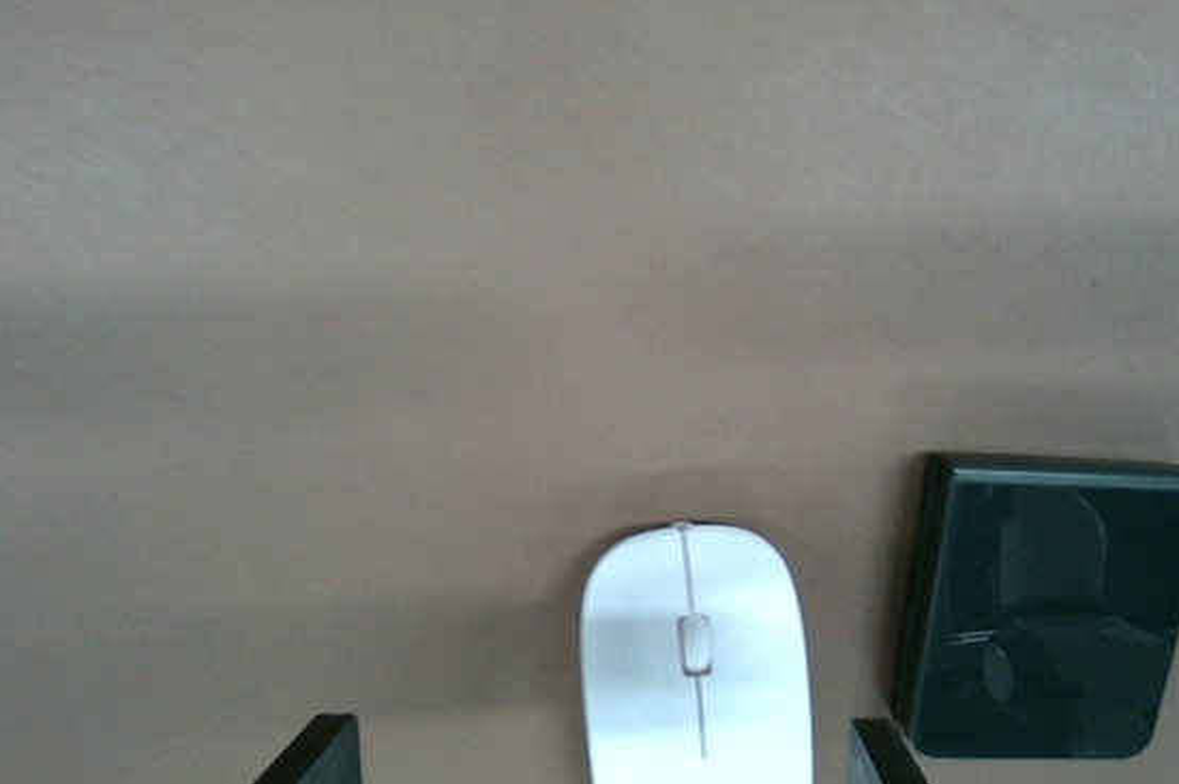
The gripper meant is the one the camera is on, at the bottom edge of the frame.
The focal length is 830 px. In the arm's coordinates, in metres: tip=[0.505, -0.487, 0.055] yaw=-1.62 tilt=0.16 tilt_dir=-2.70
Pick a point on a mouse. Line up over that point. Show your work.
Mouse: pixel (695, 643)
Going straight down, the gripper lands at: (601, 662)
Error right in the picture ≈ 0.023 m
Error up in the picture ≈ 0.005 m
Picture right, in the arm's axes = (cos(yaw), sin(yaw)) = (cos(-1.62), sin(-1.62)) = (-0.049, -0.999)
Picture up, in the arm's axes = (-sin(yaw), cos(yaw)) = (0.999, -0.049)
Move = error right * picture right + error up * picture up = 0.023 * (-0.049, -0.999) + 0.005 * (0.999, -0.049) = (0.004, -0.023) m
New position = tip + move = (0.505, -0.487) + (0.004, -0.023) = (0.509, -0.510) m
Length of the move = sqrt(0.004^2 + (-0.023)^2) = 0.023 m
Lined up to begin with (within 0.02 m)? 0.023 >= 0.02, so no
